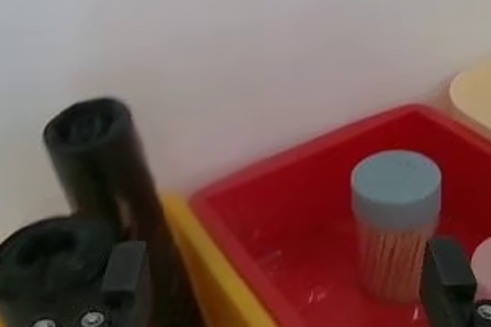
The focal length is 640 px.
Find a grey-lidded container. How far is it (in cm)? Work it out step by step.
Location: (394, 185)
Edges: (397, 151), (397, 301)
Size in the image = 301 - 151 = 150 px
True size ≈ 9.2 cm
Depth = focal length × true size / size in the image = 640 × 9.2 / 150 = 39.3 cm
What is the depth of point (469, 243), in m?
0.428
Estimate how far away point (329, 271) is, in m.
0.428
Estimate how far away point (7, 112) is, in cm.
33.3
